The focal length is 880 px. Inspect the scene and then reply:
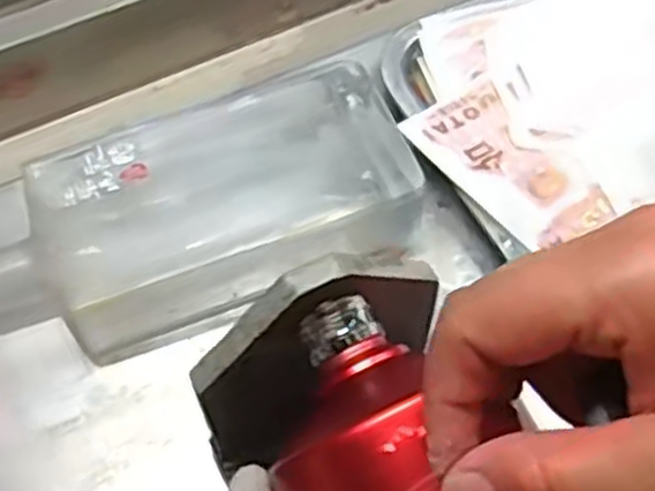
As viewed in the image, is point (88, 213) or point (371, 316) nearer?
point (371, 316)

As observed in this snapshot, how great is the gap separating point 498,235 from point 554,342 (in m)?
0.22

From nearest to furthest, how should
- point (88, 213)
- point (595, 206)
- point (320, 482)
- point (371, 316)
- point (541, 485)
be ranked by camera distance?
point (541, 485) < point (320, 482) < point (371, 316) < point (88, 213) < point (595, 206)

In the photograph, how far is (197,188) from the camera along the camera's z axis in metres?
0.41

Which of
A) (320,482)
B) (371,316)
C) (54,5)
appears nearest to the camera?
(320,482)

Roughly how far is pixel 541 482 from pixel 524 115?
0.966 feet

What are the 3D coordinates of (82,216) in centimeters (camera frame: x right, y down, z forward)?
(-11.1, -1.3, 39.2)

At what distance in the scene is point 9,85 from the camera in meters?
0.48

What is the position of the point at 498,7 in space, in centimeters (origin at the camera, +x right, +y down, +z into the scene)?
(9.6, -13.3, 49.6)

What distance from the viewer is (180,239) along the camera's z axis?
395 mm

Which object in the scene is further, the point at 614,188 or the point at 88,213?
the point at 614,188

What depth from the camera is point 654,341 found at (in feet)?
0.62

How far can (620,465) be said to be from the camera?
0.20 metres

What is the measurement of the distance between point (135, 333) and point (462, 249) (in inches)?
6.48

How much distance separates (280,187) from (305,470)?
0.17 metres

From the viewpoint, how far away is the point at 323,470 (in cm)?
26.1

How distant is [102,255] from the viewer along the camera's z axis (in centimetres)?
38.5

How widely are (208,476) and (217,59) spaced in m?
0.26

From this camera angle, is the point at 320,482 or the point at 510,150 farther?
the point at 510,150

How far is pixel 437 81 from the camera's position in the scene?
0.48 meters

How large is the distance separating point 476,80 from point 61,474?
0.954ft

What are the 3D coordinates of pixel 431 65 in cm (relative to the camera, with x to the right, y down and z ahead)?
(5.7, -9.8, 47.9)

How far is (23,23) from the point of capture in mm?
481
